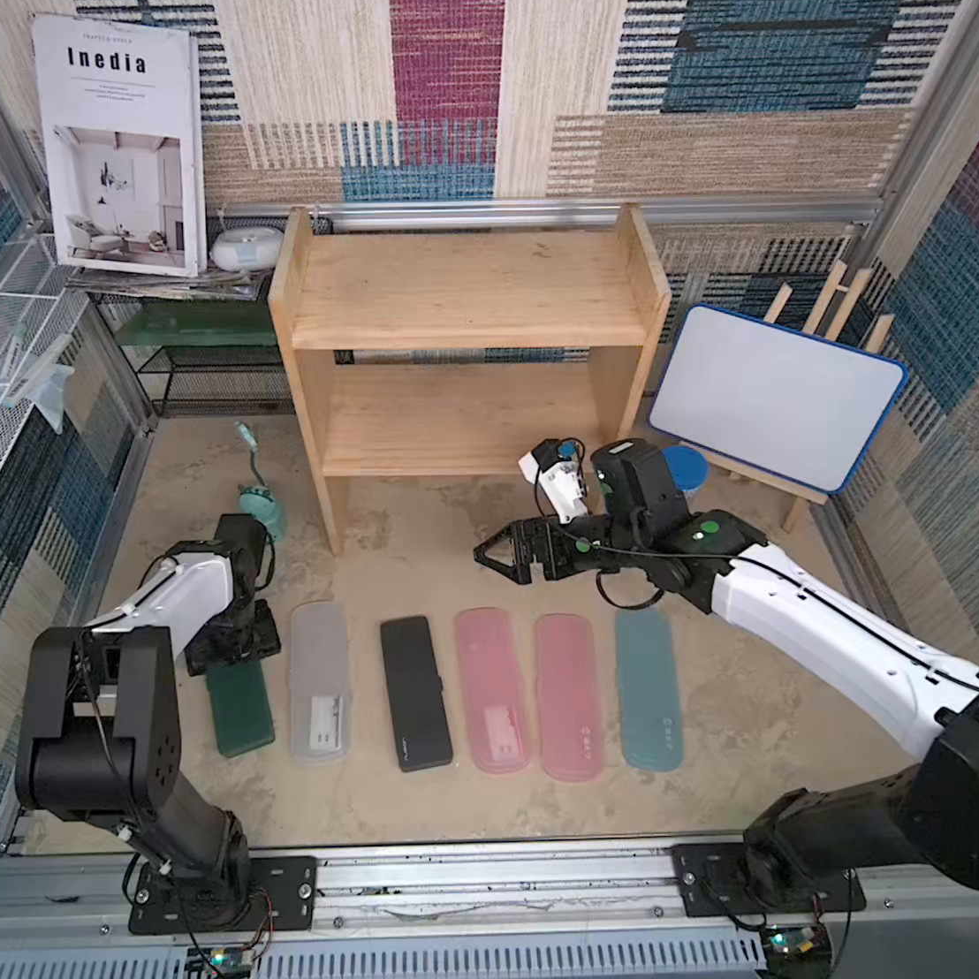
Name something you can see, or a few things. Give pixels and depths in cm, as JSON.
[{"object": "black pencil case", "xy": [419, 709], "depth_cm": 86.4}, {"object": "plain pink pencil case", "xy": [567, 676], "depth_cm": 91.0}, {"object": "black wire rack green top", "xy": [195, 359], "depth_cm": 117.1}, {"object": "blue framed whiteboard", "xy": [727, 374], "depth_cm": 95.0}, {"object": "wooden shelf unit", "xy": [406, 352], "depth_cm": 119.3}]
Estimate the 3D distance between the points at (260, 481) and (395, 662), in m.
0.338
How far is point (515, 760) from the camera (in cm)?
83.5
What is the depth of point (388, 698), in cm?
87.7
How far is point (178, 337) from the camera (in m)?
0.950
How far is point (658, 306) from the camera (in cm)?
66.9
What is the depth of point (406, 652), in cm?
91.7
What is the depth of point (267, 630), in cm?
84.6
